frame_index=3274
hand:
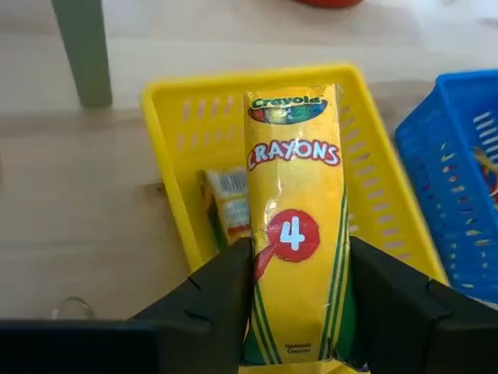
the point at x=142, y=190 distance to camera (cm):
18.0
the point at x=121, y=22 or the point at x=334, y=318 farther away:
point at x=121, y=22
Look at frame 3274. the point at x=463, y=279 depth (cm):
21.5
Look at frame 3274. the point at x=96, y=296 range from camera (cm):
16.0
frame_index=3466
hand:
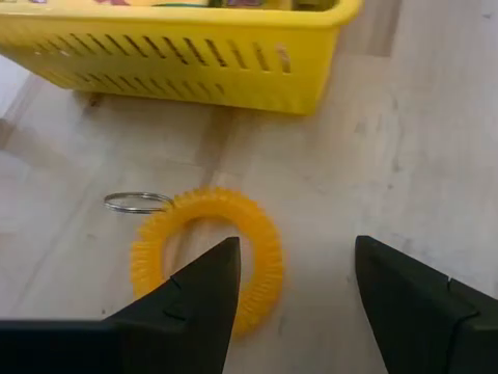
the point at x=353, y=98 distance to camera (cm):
12.5
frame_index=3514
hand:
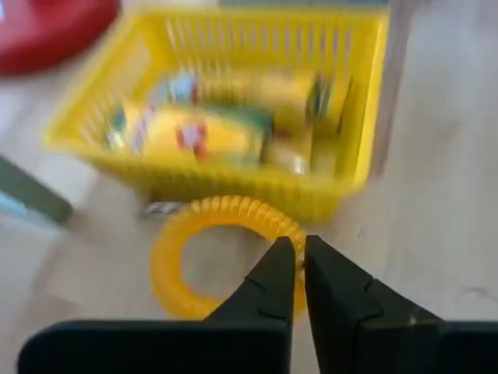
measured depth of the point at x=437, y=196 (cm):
17.3
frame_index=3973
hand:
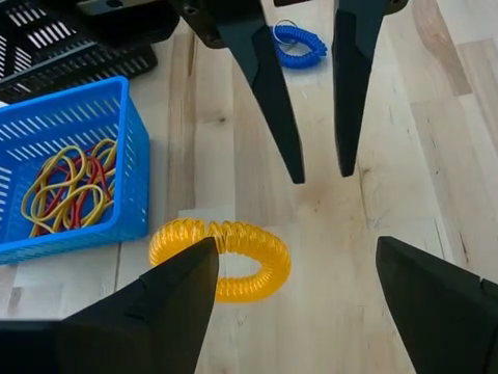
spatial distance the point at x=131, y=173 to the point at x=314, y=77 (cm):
15.8
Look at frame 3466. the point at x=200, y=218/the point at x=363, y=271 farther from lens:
point at x=200, y=218
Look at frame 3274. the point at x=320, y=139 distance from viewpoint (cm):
9.1
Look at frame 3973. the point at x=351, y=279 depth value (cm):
20.1
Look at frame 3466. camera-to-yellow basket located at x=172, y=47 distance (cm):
9.9
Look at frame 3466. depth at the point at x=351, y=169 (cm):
11.5
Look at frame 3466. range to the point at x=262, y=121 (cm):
13.0
